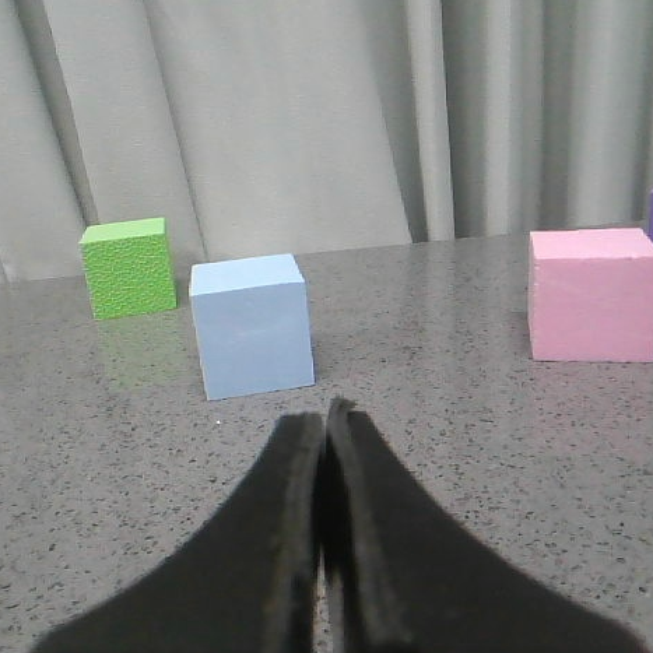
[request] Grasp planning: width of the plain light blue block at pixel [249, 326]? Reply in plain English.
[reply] The width across the plain light blue block at pixel [249, 326] works out to 0.060 meters.
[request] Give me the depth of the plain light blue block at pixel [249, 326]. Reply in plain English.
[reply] Looking through the camera, the plain light blue block at pixel [249, 326] is about 0.361 meters away.
